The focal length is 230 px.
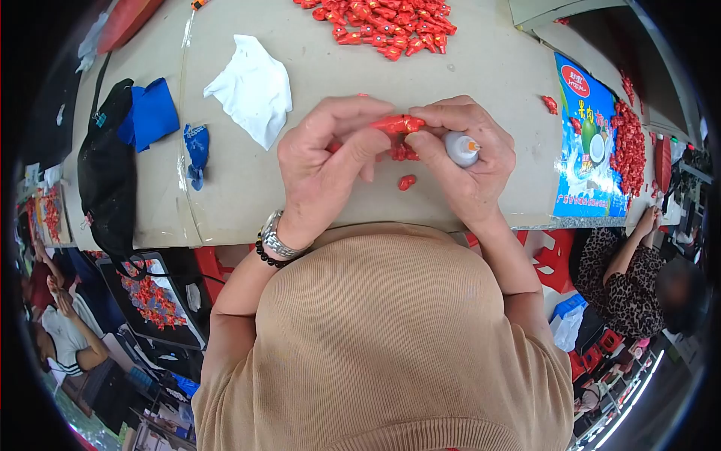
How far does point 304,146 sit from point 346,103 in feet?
0.132

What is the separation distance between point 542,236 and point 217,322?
149.0cm

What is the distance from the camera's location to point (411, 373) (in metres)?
0.144

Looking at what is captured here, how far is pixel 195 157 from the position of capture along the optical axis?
0.195 metres

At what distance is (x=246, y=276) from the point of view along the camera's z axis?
0.237 m

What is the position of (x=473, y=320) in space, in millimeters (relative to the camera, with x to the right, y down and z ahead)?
(92, 74, 179)

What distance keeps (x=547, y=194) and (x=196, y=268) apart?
32.49 inches

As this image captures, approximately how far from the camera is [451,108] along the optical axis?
0.128m

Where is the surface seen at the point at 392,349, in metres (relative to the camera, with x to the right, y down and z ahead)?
(0.018, 0.084, 0.159)

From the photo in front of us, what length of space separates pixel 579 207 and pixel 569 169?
91mm

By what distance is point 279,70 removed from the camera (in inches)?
6.99

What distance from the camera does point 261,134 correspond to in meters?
0.213

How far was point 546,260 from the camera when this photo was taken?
1125 mm

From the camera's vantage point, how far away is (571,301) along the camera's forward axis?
4.612ft

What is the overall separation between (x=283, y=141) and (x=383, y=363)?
0.573ft

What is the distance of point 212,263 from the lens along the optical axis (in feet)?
1.973

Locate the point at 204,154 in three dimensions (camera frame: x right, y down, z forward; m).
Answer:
(-0.191, -0.095, 0.206)

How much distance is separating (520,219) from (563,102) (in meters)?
0.224
